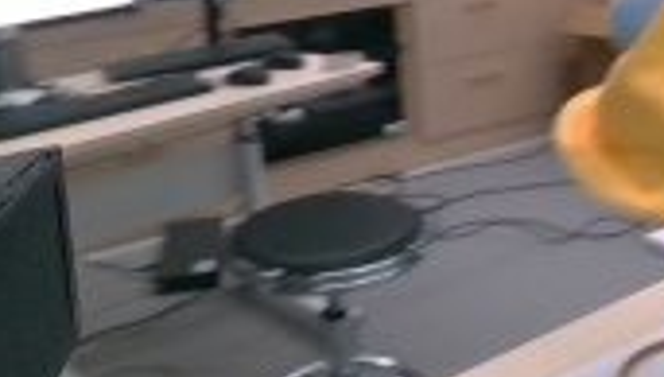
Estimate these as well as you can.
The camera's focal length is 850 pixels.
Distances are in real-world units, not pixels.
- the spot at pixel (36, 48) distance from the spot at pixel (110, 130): 3.7 feet
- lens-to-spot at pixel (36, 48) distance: 8.0 feet
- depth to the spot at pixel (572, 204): 8.8 feet
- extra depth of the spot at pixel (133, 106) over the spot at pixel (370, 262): 1.1 feet
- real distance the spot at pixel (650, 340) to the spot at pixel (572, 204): 7.0 feet
